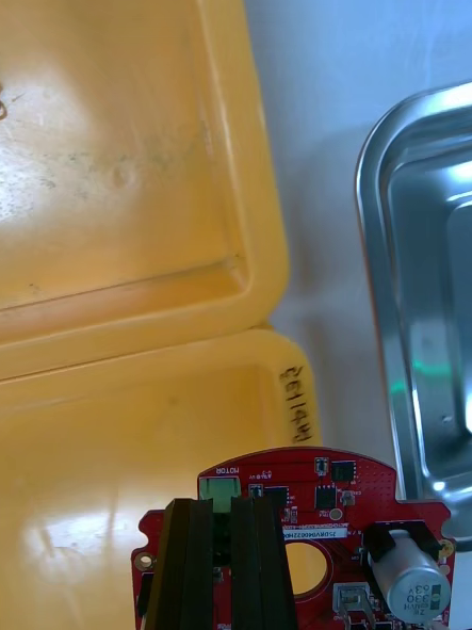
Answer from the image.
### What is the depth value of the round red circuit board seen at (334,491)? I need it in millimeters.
127 mm.

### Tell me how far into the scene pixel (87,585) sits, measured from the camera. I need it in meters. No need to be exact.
0.28 m.

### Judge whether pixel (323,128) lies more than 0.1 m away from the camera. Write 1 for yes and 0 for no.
1

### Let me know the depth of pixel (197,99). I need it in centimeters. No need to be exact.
21 cm.

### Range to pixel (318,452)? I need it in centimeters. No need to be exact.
13 cm.

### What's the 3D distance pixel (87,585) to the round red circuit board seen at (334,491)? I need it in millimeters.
236 mm.

